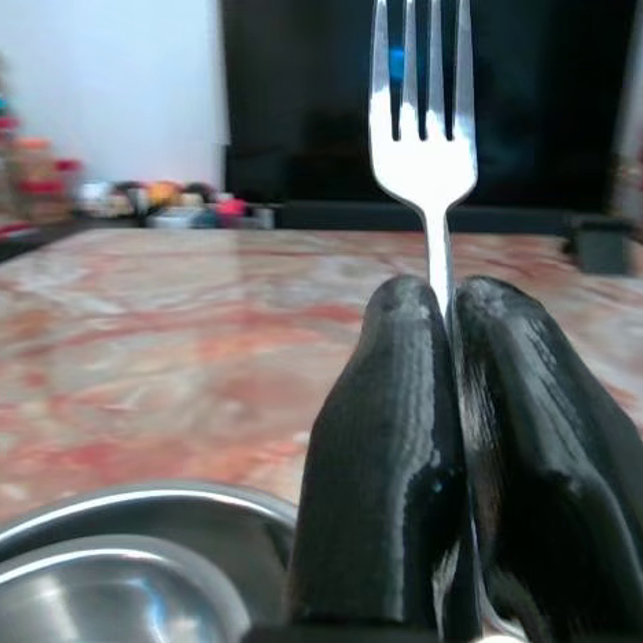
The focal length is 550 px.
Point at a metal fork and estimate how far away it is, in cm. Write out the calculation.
Position in the image: (430, 172)
Edge pixels: (373, 164), (476, 164)
Apparent size = 476 − 373 = 103 px
Physical size ≈ 2.2 cm
Depth = focal length × physical size ÷ apparent size = 550 × 2.2 ÷ 103 = 11.7 cm
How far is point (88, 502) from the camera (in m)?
0.210
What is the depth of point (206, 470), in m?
0.309
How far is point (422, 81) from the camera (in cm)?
12.2
